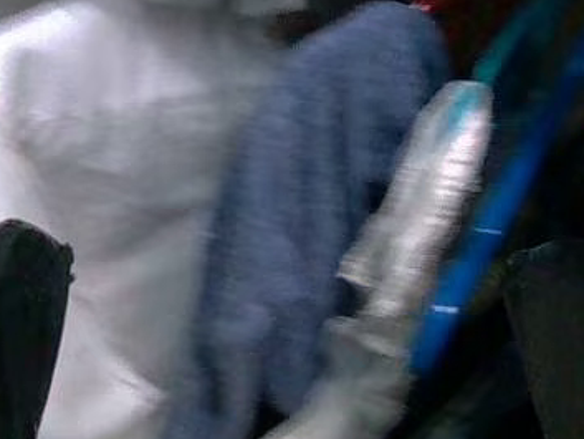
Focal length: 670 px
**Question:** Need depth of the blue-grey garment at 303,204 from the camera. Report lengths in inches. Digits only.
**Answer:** 8.5

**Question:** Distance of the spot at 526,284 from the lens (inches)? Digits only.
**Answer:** 3.8

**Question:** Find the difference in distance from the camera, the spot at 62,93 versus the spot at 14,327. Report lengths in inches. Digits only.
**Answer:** 6.8

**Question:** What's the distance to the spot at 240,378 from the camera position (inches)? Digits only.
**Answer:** 9.4

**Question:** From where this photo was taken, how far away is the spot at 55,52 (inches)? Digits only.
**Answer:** 9.6

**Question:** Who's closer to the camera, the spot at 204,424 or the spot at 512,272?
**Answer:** spot at 512,272

